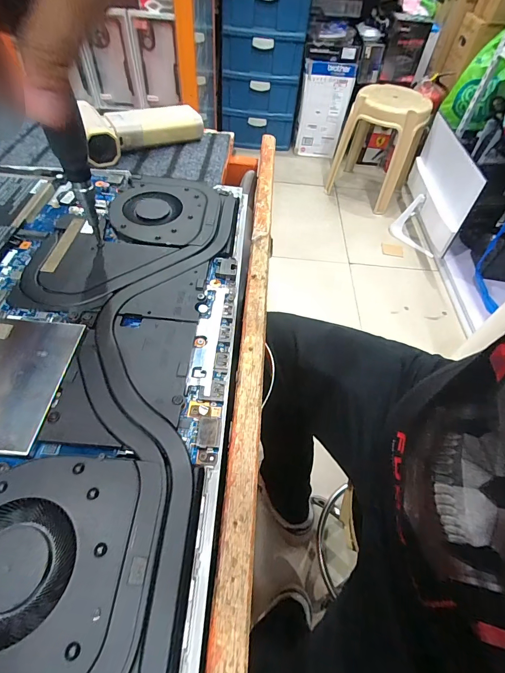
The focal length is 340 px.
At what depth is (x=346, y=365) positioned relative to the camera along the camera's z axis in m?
0.500

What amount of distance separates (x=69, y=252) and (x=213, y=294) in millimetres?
109

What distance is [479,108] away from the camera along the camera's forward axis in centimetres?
139.1

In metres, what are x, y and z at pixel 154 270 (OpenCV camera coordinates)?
(-0.071, -0.047, 0.241)

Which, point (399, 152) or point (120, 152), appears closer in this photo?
point (120, 152)

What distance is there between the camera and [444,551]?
0.792 ft

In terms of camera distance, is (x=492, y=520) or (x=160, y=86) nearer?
(x=492, y=520)

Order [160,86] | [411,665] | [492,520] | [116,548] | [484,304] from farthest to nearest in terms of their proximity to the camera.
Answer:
[484,304] → [160,86] → [411,665] → [492,520] → [116,548]

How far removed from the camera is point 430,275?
1456mm

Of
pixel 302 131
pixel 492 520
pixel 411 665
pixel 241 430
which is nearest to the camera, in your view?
pixel 241 430

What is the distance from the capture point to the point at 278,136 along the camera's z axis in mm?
2023

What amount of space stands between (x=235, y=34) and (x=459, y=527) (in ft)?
6.952

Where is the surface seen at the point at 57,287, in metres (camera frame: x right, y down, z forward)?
(-0.130, -0.033, 0.224)

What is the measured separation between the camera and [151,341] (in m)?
0.205

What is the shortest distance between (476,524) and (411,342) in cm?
113.1

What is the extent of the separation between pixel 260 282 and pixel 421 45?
2126 mm

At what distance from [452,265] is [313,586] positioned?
4.279 ft

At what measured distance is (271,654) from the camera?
476 mm

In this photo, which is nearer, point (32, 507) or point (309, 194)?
point (32, 507)

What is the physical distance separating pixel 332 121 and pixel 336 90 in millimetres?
155

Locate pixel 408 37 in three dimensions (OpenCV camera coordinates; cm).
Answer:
(76.1, -146.6, 161.7)

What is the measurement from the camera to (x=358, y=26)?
5.398ft

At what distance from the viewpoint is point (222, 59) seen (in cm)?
168.1
